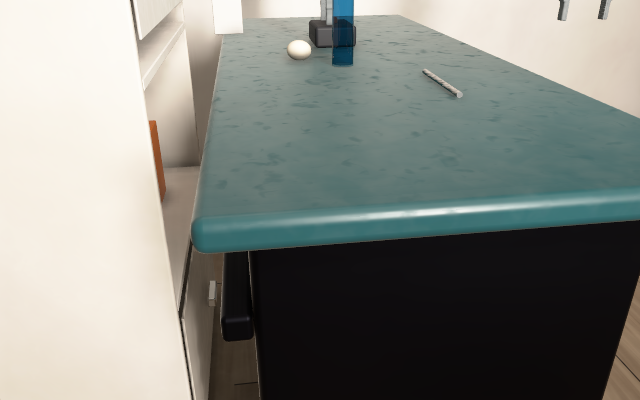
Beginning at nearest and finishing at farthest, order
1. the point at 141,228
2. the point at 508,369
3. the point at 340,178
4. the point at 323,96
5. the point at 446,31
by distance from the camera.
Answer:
the point at 340,178 < the point at 508,369 < the point at 141,228 < the point at 323,96 < the point at 446,31

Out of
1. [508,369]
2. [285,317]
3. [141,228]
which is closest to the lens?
[285,317]

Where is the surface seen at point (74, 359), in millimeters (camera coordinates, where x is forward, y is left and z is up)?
(900, 416, -270)

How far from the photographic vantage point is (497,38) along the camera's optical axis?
6.997 feet

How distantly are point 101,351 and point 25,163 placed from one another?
348 millimetres

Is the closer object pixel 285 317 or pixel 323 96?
pixel 285 317

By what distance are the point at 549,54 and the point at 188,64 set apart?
5.113 ft

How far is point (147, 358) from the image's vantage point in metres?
0.920

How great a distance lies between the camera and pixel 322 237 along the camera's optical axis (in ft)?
1.655

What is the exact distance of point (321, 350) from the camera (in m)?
0.687

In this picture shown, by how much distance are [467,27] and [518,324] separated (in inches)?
65.06

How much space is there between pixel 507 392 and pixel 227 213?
20.60 inches

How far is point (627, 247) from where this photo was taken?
2.242ft

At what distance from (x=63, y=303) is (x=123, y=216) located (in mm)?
188

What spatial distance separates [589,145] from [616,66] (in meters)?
1.921

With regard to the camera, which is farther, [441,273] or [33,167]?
[33,167]

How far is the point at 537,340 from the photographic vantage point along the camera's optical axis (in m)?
0.732

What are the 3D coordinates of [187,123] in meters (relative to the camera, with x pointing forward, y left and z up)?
(1.405, 0.351, 0.203)

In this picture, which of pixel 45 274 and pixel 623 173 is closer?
pixel 623 173

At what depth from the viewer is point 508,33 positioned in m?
2.130

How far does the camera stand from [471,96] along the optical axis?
0.865m

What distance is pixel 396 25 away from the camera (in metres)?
1.625

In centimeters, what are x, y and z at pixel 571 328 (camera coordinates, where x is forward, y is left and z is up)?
(73.2, -34.7, -17.7)
